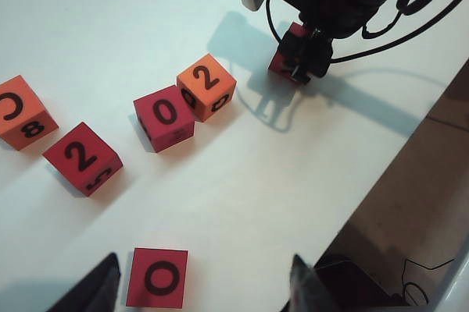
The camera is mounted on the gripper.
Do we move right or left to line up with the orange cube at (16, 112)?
Left
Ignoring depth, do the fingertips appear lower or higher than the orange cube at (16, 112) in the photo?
Lower
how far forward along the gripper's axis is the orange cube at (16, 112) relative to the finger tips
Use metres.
Approx. 0.259 m
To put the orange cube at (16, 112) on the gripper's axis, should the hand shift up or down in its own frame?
Down
